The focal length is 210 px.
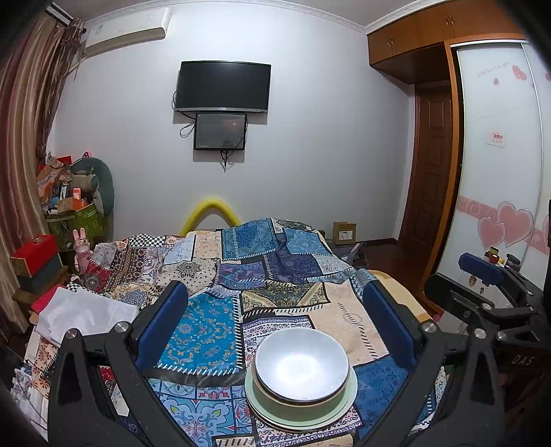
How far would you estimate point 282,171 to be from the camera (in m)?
1.757

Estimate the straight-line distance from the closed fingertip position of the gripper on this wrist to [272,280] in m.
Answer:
0.555

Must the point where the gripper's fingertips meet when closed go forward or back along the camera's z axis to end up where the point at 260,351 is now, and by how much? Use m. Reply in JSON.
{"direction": "forward", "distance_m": 0.155}

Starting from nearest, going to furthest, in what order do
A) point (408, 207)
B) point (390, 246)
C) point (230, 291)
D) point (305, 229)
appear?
point (230, 291), point (305, 229), point (408, 207), point (390, 246)

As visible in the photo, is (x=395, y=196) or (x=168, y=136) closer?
(x=168, y=136)

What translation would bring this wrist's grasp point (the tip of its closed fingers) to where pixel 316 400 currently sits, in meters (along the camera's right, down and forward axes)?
(0.054, 0.205, 0.076)

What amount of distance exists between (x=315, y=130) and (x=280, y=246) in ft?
4.112

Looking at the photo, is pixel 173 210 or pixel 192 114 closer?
pixel 192 114

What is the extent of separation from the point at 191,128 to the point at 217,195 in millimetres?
590

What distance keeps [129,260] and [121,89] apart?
4.712 ft

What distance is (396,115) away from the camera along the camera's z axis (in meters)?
1.878

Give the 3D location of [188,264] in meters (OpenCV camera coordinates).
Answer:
(-0.336, 0.161, 0.752)

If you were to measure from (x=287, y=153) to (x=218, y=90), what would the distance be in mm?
783

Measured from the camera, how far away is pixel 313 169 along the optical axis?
182.7cm

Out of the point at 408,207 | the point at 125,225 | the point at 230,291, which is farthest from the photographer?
the point at 408,207

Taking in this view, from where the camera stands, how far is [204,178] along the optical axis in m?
1.599

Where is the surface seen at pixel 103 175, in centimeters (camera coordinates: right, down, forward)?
(-137.8, -37.1, 123.3)

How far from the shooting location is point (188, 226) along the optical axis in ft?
5.416

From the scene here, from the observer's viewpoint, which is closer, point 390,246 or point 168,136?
point 168,136

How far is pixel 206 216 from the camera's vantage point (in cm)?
169.2

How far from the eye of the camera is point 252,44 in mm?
1314

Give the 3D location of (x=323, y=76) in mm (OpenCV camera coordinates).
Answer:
(431, -1327, 1561)

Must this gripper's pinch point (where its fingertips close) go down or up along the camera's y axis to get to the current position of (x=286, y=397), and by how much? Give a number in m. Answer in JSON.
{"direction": "down", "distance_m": 0.198}

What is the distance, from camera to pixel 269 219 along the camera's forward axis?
1.050 metres

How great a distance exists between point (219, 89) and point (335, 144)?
3.698ft

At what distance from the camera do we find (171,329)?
0.091 meters

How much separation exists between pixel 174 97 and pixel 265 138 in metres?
0.842
